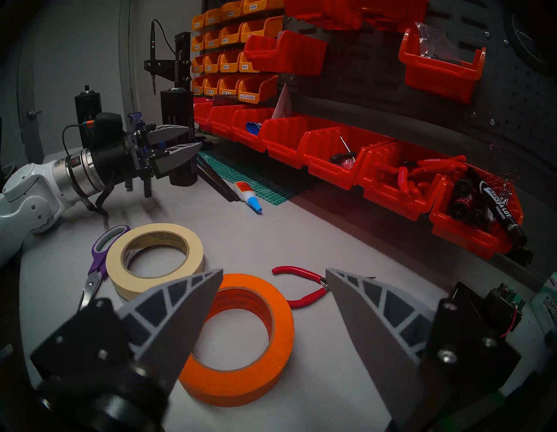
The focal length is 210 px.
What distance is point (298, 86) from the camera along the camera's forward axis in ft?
1.718

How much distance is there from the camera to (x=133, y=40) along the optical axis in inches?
61.87

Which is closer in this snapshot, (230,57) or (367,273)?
(367,273)

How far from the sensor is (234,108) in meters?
0.557

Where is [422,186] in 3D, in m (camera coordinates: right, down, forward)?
(0.186, -0.036, 0.249)

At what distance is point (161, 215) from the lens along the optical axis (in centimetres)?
36.7

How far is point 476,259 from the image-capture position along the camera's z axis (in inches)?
13.39

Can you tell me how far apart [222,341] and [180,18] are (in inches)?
64.71

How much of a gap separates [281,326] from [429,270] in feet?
0.899

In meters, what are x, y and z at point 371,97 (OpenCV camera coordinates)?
(0.201, -0.242, 0.409)

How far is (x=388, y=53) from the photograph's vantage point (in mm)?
352

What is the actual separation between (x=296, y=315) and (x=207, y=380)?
0.120 m

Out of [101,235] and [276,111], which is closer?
[101,235]

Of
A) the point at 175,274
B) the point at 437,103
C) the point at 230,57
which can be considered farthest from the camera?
the point at 230,57

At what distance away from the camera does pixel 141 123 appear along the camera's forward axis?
2.386ft

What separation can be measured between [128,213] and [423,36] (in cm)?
53.3

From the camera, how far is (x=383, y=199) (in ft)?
0.952

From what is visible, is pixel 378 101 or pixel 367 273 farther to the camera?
pixel 378 101

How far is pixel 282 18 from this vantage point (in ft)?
1.504

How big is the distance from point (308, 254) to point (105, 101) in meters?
2.404

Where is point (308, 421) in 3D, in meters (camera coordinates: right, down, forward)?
(0.028, 0.170, 0.145)

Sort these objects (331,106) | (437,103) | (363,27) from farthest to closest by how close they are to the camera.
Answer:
(331,106) → (363,27) → (437,103)

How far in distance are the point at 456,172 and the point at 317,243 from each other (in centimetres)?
21.6
